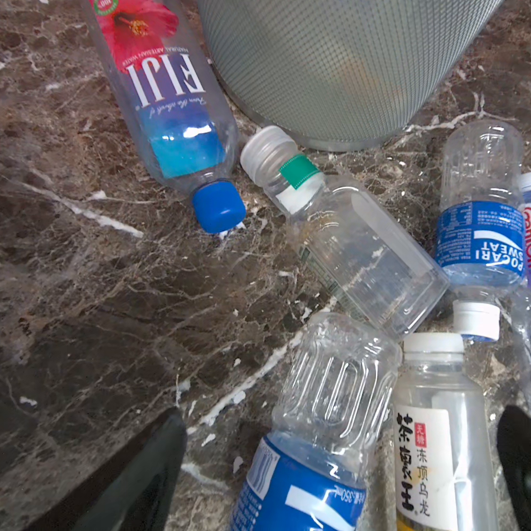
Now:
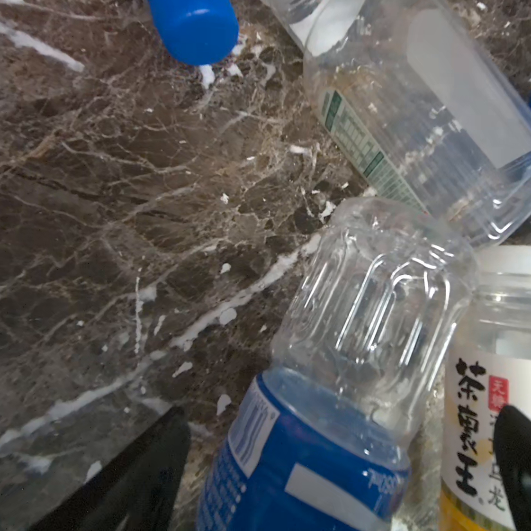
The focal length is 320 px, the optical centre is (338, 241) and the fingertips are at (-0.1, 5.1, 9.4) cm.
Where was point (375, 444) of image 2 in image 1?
[340, 471]
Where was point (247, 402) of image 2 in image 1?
[258, 453]
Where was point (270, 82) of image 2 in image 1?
[264, 230]
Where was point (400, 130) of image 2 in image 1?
[346, 266]
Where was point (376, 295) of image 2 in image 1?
[335, 376]
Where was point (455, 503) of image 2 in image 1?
[403, 520]
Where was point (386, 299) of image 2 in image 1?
[340, 379]
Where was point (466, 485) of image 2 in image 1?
[407, 504]
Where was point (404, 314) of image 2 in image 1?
[353, 387]
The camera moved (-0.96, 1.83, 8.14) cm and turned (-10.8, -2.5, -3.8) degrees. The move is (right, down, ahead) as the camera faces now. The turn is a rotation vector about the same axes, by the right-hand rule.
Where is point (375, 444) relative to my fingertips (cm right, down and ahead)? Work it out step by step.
In image 1: (340, 471)
Lens distortion: small, but non-square pixels can throw off triangulation
Depth by eye ≈ 9.7 cm
Right of the camera ≈ 1.1 cm
Down from the camera ≈ 5.7 cm
Offset = (right, down, depth) − fingertips = (1.1, 5.7, 9.7) − (-0.1, 5.1, 9.4) = (1.2, 0.6, 0.3) cm
Would closing now pinch that exact spot? yes
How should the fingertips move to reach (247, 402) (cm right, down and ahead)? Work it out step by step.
In image 1: (258, 453)
Lens distortion: small, but non-square pixels can throw off triangulation
Depth by eye ≈ 11.2 cm
Right of the camera ≈ -3.2 cm
Down from the camera ≈ 5.3 cm
Offset = (right, down, depth) − fingertips = (-3.2, 5.3, 11.2) − (-0.1, 5.1, 9.4) = (-3.1, 0.2, 1.8) cm
Would closing now pinch that exact spot? no
